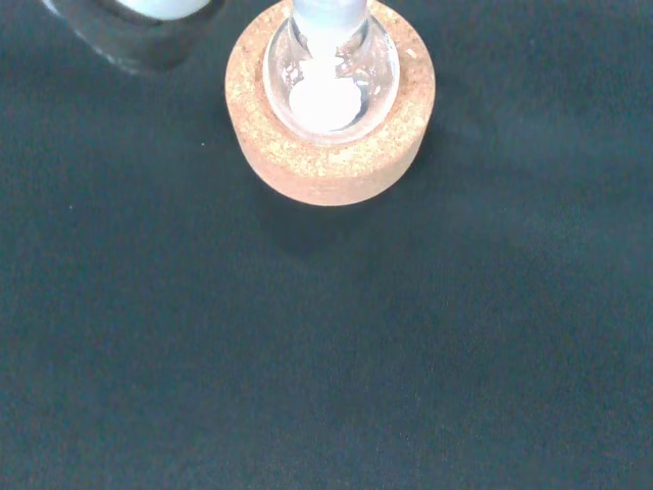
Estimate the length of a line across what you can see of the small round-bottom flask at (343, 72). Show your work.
Actual span ≈ 5.0 cm
Opposite edges: (262, 72), (399, 72)
Span in the image = 399 − 262 = 137 px
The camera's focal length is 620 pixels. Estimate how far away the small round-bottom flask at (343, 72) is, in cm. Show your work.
Depth = focal length × actual span ÷ span in the image = 620 × 5.0 ÷ 137 = 22.6 cm
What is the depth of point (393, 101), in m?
0.228
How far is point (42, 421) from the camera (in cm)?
22.7
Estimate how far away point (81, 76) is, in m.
0.263
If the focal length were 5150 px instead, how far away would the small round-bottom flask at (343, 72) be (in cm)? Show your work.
Depth = focal length × actual span ÷ span in the image = 5150 × 5.0 ÷ 137 = 188.0 cm
